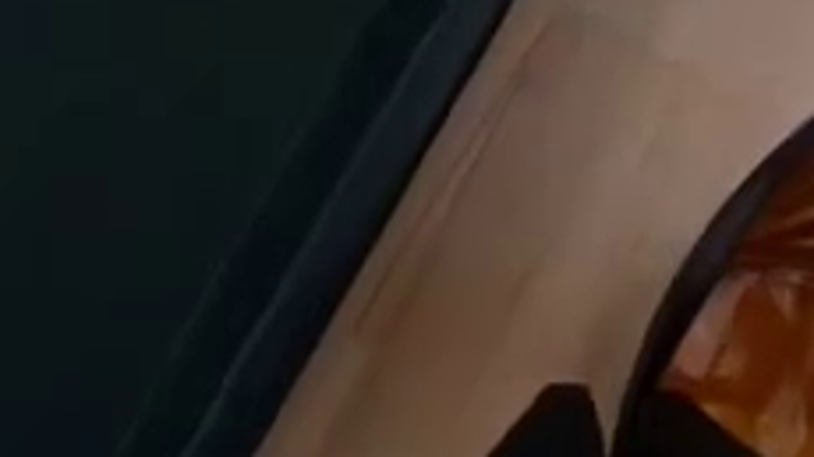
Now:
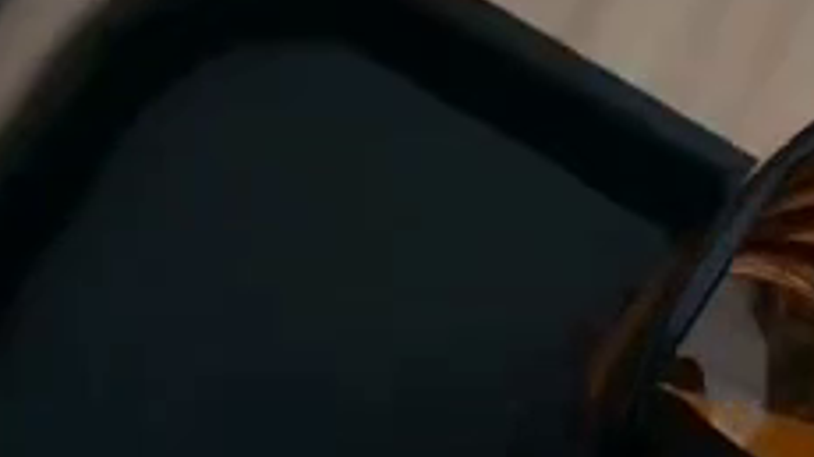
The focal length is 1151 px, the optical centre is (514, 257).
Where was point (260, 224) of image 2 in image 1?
out of view
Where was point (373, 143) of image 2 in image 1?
out of view
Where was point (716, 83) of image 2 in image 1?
out of view
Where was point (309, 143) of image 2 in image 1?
out of view
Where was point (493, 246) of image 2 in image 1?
out of view
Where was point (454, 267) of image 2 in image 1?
out of view
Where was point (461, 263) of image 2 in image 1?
out of view
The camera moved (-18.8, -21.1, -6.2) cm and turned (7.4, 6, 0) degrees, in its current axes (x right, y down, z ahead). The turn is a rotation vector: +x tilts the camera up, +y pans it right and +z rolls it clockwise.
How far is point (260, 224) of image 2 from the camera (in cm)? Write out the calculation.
Match in image 1: out of view, so can't triangulate
Depth by eye ~ 26.4 cm
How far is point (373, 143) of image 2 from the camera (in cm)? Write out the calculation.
Match in image 1: out of view, so can't triangulate
Depth by eye ~ 27.2 cm
